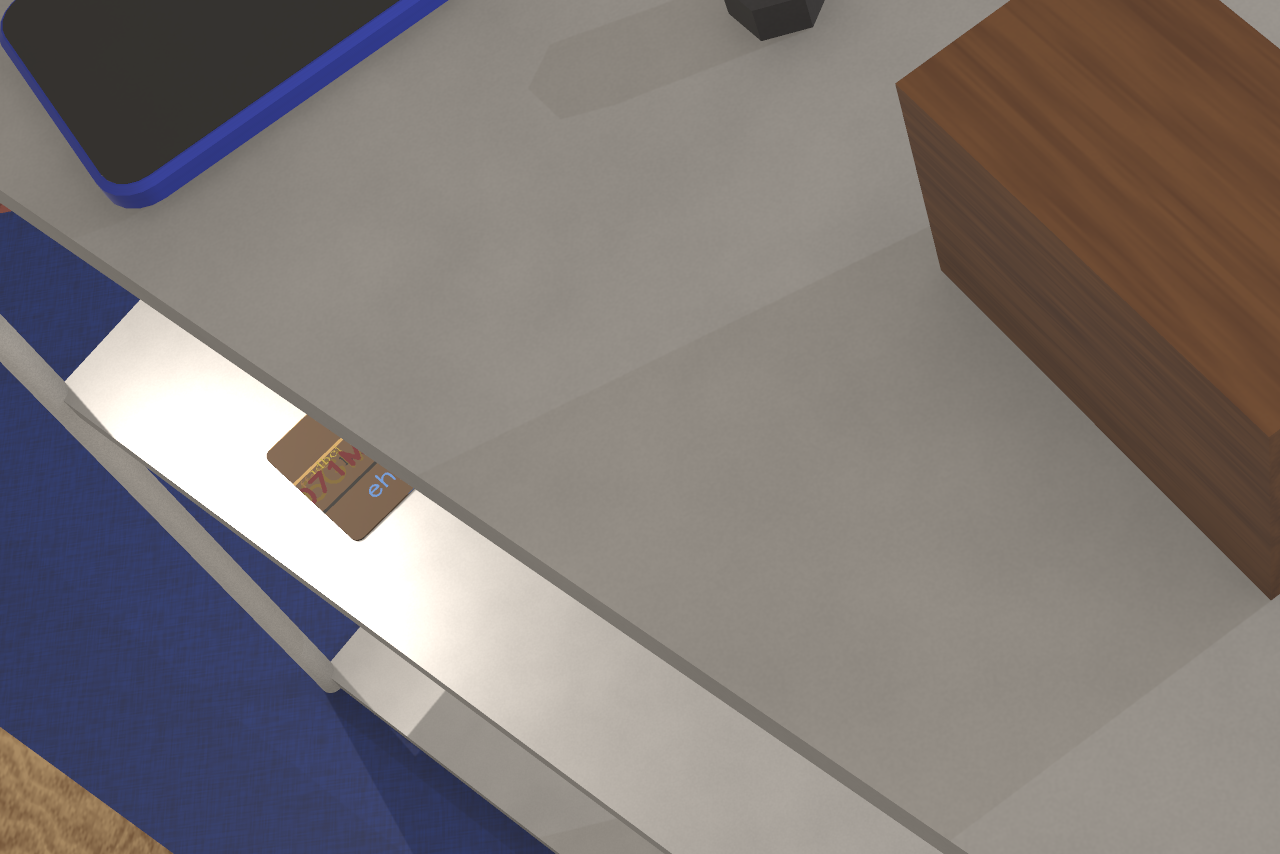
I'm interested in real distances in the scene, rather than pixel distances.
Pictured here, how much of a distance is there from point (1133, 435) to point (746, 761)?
0.311m

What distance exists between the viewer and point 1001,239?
37.4 centimetres

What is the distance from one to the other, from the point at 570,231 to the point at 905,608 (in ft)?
0.364

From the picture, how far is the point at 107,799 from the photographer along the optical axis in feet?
3.421

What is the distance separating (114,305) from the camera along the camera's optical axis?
1189 mm

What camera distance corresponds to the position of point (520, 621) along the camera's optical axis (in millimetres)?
712

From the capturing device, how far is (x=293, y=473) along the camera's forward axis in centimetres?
76.2

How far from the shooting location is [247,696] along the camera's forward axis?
1051mm

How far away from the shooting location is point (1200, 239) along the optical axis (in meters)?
0.341

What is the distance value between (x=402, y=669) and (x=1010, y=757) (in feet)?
2.220

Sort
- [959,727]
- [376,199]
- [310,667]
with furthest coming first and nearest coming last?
1. [310,667]
2. [376,199]
3. [959,727]

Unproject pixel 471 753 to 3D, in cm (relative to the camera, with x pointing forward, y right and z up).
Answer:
(99.2, -7.6, -14.8)

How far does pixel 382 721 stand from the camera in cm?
102.6

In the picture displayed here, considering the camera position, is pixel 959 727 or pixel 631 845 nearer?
pixel 959 727

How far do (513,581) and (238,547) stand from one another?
15.96 inches

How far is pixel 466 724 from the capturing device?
1000 millimetres

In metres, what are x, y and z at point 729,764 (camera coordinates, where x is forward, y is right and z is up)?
(0.670, 0.027, -0.103)

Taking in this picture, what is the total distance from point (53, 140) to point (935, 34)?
0.653 feet

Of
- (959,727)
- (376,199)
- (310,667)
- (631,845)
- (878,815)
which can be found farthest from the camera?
(310,667)

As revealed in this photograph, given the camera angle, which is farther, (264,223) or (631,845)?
(631,845)

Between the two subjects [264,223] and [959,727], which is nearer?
[959,727]

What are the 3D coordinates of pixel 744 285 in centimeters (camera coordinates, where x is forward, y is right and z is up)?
(42.9, 2.0, 2.8)

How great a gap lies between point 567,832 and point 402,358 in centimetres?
55.5
